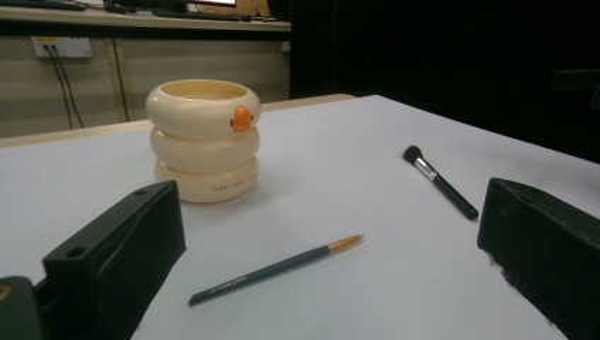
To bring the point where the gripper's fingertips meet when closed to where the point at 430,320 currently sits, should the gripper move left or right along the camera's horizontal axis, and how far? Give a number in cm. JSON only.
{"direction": "right", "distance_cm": 7.7}

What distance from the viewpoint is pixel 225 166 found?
0.274 m

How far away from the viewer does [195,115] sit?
0.813ft

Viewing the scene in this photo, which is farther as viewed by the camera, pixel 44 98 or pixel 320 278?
pixel 44 98

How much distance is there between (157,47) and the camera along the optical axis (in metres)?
1.396

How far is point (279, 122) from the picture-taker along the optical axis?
20.14 inches

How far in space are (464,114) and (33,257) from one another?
3.582 ft

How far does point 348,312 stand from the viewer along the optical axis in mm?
203

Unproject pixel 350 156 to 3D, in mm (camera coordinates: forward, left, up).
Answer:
(421, -68, 18)

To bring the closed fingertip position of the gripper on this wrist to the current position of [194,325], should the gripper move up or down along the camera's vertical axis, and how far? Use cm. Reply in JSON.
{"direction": "down", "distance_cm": 8.6}

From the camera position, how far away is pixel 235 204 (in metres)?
0.297

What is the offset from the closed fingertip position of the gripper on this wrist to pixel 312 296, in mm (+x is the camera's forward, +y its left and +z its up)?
(97, 2, -80)

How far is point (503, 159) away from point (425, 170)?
0.166 m

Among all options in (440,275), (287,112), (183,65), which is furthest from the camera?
(183,65)

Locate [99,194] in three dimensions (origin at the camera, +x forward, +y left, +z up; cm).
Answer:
(28.9, 19.0, -2.4)

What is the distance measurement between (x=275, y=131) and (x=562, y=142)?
0.776 m

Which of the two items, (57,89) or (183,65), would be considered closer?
(57,89)

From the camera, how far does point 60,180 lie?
303 millimetres

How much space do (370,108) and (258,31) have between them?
83.3 cm

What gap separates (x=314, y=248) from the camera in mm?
245

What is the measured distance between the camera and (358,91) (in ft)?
4.681

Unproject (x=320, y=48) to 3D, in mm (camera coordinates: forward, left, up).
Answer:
(1488, -98, 587)

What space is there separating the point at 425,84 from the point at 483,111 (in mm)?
236

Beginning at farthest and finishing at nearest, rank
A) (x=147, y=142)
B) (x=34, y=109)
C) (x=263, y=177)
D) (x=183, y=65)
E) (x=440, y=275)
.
(x=183, y=65)
(x=34, y=109)
(x=147, y=142)
(x=263, y=177)
(x=440, y=275)

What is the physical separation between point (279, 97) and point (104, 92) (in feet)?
3.217

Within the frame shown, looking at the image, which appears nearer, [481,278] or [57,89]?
[481,278]

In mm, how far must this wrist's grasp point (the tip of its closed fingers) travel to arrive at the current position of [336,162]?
291
